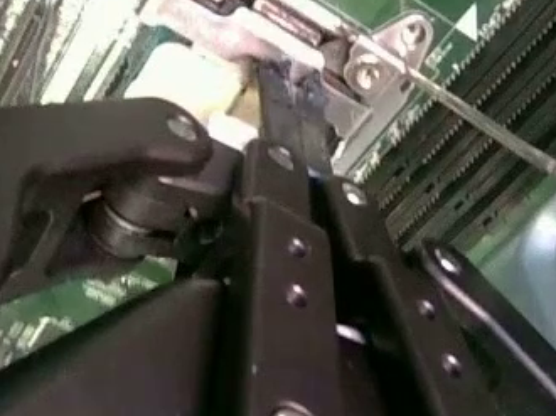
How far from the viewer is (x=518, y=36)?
6.06 inches

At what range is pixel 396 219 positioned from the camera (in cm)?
18.5

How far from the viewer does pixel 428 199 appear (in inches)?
7.14

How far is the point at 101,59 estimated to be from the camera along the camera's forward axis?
15.0 centimetres

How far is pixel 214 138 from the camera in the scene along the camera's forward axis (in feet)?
0.411

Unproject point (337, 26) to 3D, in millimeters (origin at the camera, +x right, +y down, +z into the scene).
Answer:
(13, -40, 147)

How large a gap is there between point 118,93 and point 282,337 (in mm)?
96

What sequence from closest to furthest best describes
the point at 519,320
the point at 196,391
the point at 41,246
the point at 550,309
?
1. the point at 196,391
2. the point at 41,246
3. the point at 519,320
4. the point at 550,309

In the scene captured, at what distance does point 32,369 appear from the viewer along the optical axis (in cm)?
6.4

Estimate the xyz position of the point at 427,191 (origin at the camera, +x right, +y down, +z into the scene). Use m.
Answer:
(0.039, -0.005, 0.179)

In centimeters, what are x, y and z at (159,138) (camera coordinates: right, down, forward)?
(-1.9, -1.1, 10.5)

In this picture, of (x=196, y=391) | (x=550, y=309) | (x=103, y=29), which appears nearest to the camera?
(x=196, y=391)

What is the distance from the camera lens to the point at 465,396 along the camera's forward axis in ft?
0.273

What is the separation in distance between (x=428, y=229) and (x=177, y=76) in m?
0.083

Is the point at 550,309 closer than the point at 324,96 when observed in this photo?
No

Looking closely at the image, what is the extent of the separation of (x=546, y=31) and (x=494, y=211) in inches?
2.02

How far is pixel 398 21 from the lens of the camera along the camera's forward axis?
0.152 meters

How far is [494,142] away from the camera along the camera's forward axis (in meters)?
0.172

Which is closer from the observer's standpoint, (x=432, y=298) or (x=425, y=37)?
(x=432, y=298)

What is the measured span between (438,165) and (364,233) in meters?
0.066

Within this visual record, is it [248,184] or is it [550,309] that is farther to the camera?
[550,309]

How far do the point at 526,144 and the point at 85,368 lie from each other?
0.135m

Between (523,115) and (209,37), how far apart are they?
80 mm
